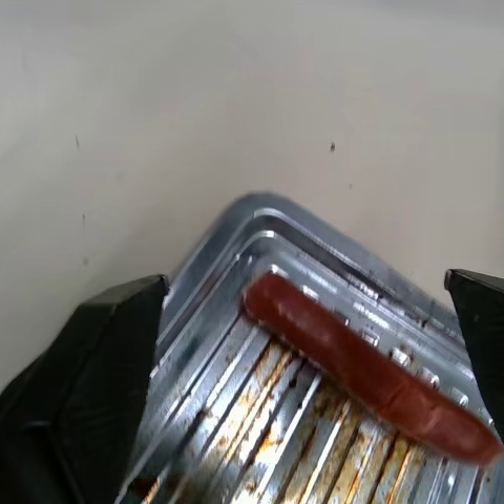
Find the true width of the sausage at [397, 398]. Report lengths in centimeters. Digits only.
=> 1.9
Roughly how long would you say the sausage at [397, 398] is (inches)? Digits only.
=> 4.4
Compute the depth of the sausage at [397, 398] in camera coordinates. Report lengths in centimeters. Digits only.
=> 14.4
